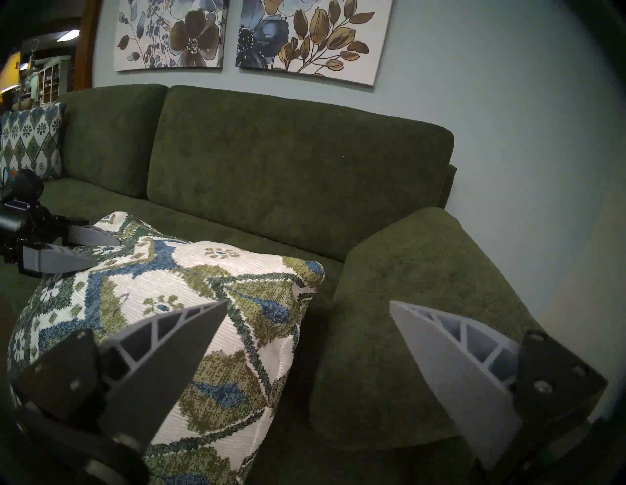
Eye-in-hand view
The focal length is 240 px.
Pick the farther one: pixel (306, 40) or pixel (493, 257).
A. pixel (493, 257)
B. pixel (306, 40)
A
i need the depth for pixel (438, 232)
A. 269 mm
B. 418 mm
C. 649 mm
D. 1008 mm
B
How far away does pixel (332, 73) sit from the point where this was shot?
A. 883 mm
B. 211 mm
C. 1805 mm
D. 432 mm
A
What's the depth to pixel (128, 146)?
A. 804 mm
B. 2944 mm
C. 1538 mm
A
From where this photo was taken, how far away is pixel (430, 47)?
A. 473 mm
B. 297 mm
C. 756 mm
C
